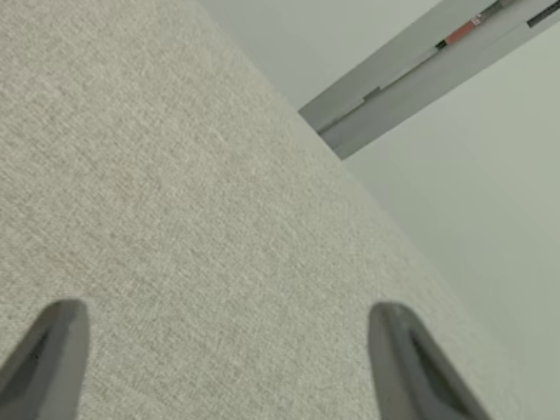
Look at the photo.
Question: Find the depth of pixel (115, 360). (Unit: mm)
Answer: 199mm

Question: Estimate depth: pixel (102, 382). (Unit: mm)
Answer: 192mm

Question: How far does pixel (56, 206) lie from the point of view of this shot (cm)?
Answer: 21.3cm

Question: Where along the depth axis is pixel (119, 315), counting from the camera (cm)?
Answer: 20.9cm

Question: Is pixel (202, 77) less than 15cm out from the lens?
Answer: no

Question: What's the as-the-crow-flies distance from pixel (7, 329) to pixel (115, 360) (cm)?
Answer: 3.5cm

